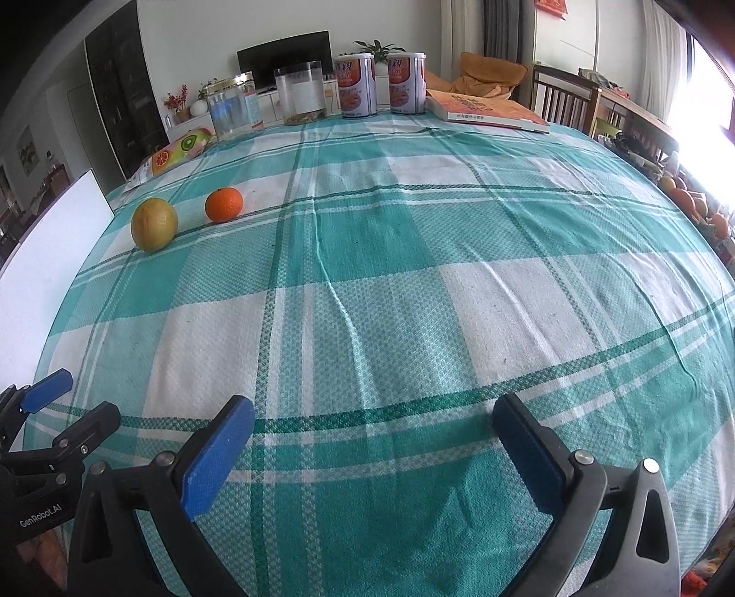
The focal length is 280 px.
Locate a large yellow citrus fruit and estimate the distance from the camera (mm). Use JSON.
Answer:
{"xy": [155, 224], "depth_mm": 181}

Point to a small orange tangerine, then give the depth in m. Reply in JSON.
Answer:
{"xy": [224, 204], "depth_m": 0.201}

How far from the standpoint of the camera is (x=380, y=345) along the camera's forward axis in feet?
0.430

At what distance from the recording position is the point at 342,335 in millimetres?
135

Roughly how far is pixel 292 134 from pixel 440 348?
40.4 centimetres

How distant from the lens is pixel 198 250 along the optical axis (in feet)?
0.625

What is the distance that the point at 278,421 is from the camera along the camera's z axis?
0.111 meters

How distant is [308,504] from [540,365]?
0.119 meters

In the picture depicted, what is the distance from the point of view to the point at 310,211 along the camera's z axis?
205mm

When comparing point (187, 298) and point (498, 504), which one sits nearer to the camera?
point (498, 504)

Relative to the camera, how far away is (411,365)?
0.406 feet

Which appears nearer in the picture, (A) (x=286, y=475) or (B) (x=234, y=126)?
(A) (x=286, y=475)

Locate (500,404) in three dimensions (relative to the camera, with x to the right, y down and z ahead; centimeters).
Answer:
(5.0, 3.5, 10.0)

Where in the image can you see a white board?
(41, 256)

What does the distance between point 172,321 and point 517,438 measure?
194 millimetres

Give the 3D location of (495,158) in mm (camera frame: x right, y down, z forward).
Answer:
(141, -178, 263)

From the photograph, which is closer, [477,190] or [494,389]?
[494,389]

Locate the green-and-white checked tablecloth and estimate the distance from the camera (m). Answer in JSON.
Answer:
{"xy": [413, 285], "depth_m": 0.153}

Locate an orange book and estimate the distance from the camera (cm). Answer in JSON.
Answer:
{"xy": [486, 109], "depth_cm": 35.7}

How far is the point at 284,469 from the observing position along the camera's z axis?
0.321 feet

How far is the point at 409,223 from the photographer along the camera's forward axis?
188 mm

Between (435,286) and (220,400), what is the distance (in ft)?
0.411
